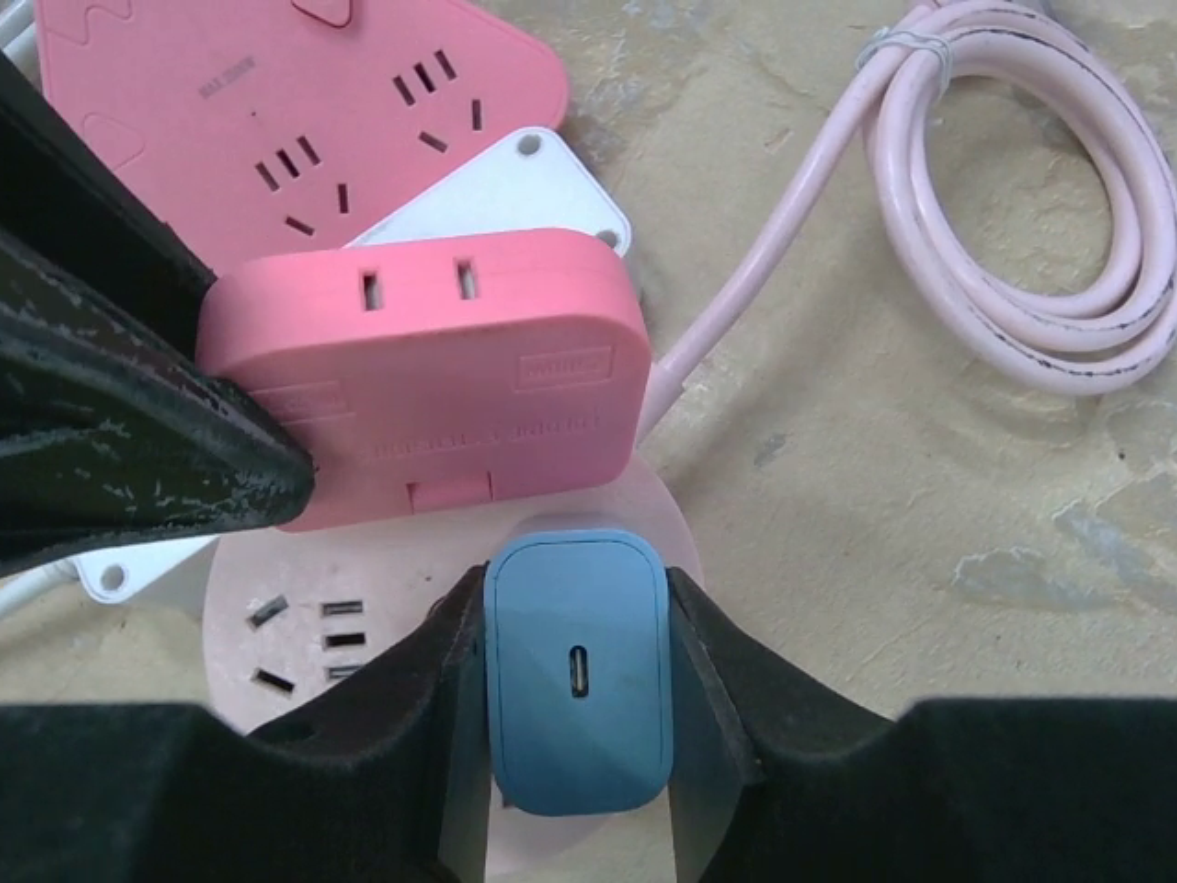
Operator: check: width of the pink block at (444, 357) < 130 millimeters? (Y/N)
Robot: Y.
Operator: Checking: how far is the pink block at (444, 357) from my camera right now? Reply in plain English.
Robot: The pink block at (444, 357) lies at roughly 108 millimeters from the camera.
